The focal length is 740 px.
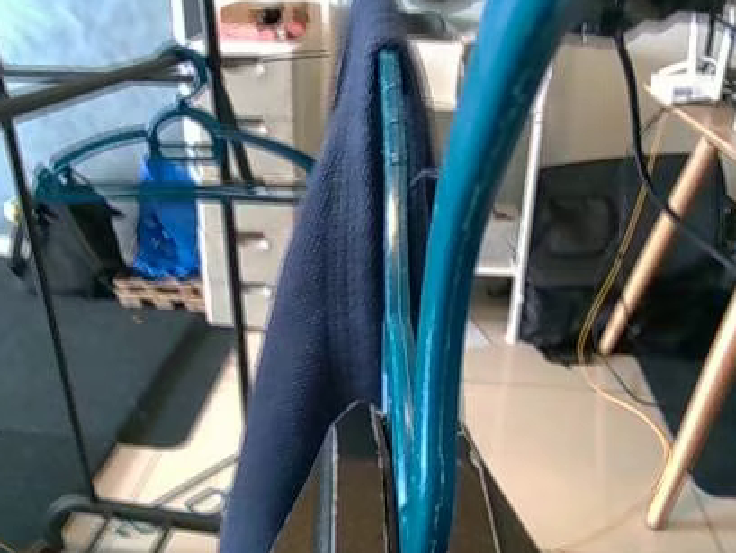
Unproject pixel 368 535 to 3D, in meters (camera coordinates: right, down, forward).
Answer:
(0.000, 0.025, 0.071)

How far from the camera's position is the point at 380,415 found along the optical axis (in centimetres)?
8.9

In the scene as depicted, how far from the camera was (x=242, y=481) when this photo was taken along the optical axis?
13.0 cm

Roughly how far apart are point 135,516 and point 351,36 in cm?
102.0

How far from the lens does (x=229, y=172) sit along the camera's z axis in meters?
0.828

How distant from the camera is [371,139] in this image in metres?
0.119

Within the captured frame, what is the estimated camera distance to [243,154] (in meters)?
0.840

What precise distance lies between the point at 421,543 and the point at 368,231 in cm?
5.7

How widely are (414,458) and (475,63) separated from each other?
37mm

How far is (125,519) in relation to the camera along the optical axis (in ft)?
3.370

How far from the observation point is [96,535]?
1.077 meters

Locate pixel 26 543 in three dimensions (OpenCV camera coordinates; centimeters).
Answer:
(-50.8, 39.5, 104.6)

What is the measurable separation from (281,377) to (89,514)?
1.054 m

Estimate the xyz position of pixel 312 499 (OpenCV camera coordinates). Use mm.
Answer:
(-6, 24, 76)

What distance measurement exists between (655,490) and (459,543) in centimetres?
129.8

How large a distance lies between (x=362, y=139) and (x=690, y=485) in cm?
139.8

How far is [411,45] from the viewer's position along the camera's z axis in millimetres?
128

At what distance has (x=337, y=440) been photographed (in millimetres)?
83
